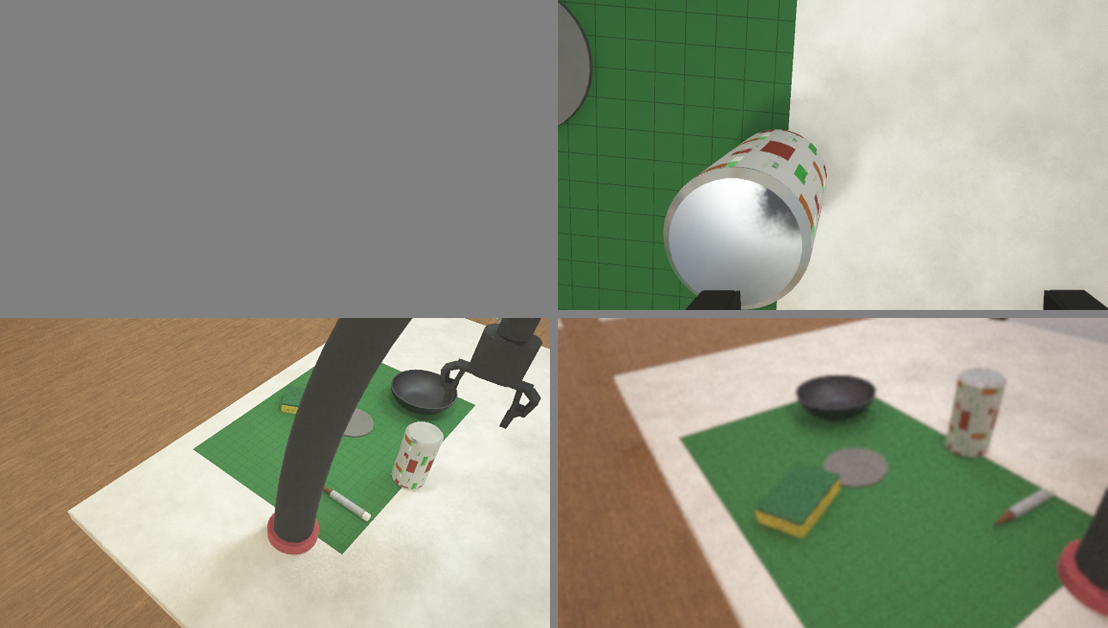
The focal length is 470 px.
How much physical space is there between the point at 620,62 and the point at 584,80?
0.087 ft

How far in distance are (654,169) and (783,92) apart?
0.105m

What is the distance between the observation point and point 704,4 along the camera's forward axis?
0.994 ft

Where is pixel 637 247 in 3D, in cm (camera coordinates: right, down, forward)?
(-14.0, 6.5, 33.8)

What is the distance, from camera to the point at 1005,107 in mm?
308

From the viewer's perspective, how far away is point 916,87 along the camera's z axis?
1.010ft

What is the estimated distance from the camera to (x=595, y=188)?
1.085 feet

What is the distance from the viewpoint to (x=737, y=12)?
0.303 m

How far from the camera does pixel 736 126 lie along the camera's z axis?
31.8 cm

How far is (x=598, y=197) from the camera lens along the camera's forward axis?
13.06 inches

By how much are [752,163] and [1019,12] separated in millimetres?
198

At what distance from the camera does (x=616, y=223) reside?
1.099 ft

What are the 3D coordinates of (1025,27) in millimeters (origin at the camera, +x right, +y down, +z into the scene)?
(121, -80, 298)

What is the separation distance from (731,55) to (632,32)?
67 millimetres

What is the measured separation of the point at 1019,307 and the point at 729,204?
0.780 feet

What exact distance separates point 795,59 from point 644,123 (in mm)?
111

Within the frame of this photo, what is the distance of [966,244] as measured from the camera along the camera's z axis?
32.7 cm

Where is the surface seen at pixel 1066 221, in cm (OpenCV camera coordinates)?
(15.8, 4.5, 32.1)
